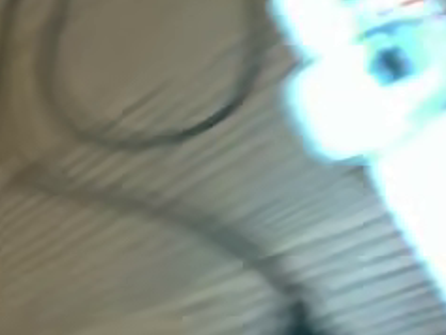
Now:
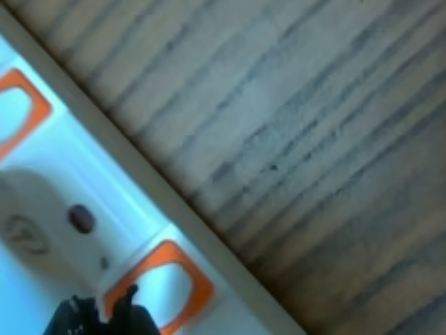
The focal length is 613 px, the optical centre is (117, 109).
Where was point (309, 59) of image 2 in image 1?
out of view
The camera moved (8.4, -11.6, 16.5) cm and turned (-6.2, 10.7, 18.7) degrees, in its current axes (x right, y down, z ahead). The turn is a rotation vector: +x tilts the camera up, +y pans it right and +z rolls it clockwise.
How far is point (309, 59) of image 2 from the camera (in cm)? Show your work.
Same point in image 1: out of view, so can't triangulate
Depth ≈ 13.9 cm
